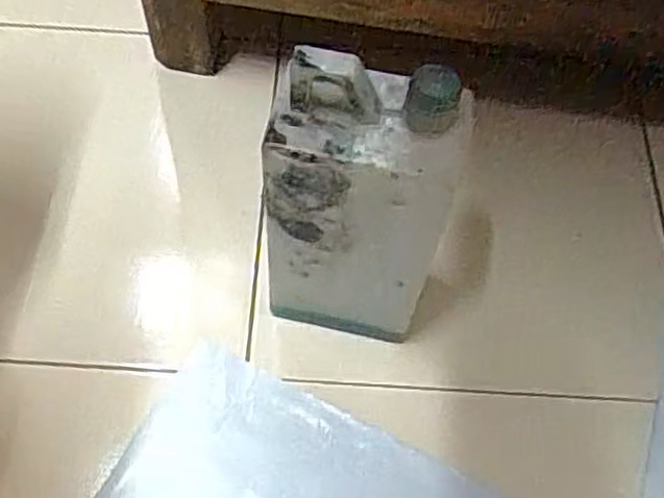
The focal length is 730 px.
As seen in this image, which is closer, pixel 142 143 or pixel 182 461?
pixel 182 461

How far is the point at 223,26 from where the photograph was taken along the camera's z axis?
56.4cm

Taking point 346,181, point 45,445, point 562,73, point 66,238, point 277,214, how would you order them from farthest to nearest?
point 66,238 → point 562,73 → point 45,445 → point 277,214 → point 346,181

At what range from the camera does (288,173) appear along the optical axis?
1.160ft

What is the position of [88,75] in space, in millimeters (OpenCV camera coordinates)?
(-225, -160, 662)

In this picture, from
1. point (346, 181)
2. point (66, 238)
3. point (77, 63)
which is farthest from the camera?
point (66, 238)

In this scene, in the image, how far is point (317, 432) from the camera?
18.38 inches

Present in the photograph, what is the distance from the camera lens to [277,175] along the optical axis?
0.355m

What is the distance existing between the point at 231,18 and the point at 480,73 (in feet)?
0.661

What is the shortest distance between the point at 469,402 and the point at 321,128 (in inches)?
9.12

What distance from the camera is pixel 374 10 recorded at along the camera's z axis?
0.528 m

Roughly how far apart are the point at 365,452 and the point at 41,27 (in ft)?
1.516

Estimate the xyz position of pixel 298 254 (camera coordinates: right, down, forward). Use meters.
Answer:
(-0.020, 0.003, 0.425)

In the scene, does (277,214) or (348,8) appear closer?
(277,214)

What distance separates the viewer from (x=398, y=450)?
1.521 ft

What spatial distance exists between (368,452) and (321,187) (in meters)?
0.192

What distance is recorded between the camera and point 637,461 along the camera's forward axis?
1.537ft

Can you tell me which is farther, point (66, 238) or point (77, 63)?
point (66, 238)

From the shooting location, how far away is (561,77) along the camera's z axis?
593 millimetres

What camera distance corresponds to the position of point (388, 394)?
48.4 cm

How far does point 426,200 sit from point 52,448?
34.0 cm

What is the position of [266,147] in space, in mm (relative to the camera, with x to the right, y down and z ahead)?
(-31, -48, 341)

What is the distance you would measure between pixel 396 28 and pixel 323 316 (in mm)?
222
